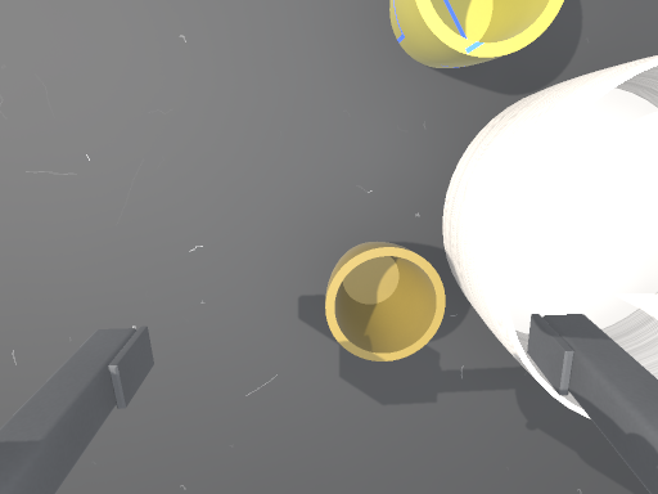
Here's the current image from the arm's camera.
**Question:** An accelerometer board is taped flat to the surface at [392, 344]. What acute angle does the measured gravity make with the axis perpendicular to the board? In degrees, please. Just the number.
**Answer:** 84

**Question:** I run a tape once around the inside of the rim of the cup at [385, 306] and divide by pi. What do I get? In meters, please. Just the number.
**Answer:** 0.04

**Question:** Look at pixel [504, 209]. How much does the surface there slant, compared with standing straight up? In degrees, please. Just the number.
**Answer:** 0

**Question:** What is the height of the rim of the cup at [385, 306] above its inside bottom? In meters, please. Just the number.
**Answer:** 0.04

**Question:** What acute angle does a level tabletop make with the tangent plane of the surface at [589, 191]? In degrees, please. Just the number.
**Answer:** 0

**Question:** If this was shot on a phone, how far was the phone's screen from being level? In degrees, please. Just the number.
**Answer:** 14

